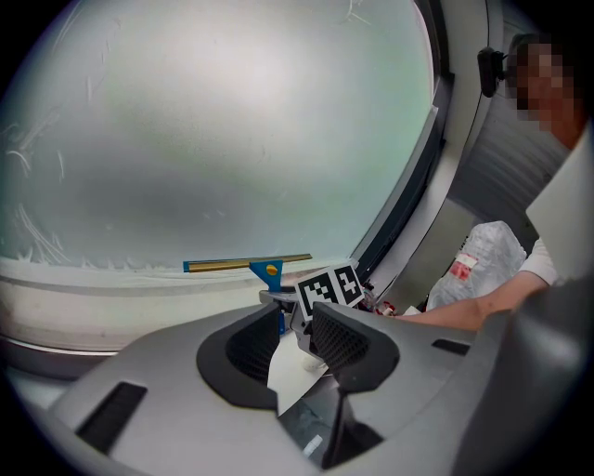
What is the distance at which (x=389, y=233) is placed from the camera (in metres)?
0.763

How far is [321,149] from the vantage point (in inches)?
9.98

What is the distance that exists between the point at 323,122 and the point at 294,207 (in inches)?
7.12

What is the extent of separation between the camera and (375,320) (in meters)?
0.071

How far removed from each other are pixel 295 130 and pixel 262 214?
158 millimetres

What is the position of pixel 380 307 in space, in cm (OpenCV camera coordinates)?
(90.0, 74.6, 123.3)

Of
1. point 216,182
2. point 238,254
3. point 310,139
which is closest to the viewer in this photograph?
point 216,182

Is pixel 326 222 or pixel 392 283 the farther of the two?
pixel 392 283

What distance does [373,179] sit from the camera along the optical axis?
0.472 metres

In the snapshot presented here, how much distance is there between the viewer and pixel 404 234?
136.0 centimetres

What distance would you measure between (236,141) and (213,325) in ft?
0.669

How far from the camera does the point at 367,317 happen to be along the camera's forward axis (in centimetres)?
7.6

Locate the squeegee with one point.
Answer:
[245,263]

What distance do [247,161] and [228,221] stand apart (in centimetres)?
10.2

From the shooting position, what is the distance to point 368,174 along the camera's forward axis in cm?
42.3

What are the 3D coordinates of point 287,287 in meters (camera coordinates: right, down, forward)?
(-0.016, 0.120, 0.311)

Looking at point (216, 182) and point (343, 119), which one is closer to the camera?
point (216, 182)

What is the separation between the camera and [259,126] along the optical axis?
16.5 cm
